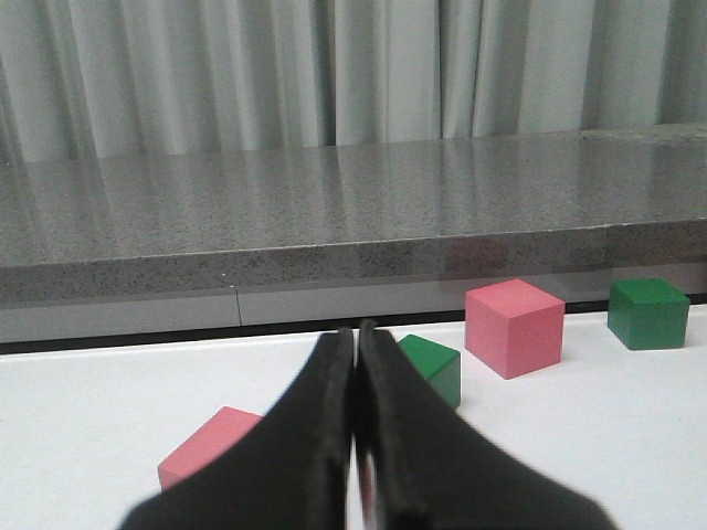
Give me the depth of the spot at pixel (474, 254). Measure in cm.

54.2 cm.

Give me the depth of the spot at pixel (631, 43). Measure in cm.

115.1 cm.

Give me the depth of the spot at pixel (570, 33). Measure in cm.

111.4 cm.

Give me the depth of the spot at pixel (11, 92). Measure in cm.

108.8 cm.

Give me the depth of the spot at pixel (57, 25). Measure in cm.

109.1 cm.

